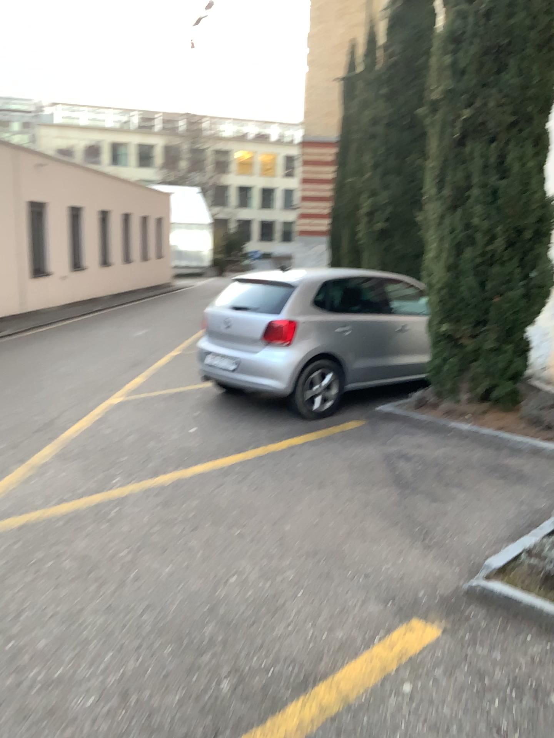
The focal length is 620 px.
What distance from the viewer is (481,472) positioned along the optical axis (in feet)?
15.6

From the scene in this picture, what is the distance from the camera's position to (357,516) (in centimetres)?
387

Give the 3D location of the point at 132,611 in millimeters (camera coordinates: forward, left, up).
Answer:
(2773, 643, -1126)

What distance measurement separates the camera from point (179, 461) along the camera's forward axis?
16.0ft

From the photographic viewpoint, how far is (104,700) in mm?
2215

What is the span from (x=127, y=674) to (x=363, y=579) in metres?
1.24

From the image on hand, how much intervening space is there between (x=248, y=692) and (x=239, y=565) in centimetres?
97

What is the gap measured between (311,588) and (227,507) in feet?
3.56

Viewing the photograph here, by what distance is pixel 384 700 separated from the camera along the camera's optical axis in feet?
7.39

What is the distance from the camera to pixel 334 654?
2459 millimetres

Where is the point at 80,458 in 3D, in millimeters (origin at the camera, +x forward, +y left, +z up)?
(4875, 1541, -771)

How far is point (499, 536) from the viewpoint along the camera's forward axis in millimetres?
3578

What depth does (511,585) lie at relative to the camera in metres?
2.93

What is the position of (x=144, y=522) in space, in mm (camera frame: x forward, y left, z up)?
(3711, 791, -968)

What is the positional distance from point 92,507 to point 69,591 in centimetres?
103

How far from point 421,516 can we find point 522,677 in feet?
4.94

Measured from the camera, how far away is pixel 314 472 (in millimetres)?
4691
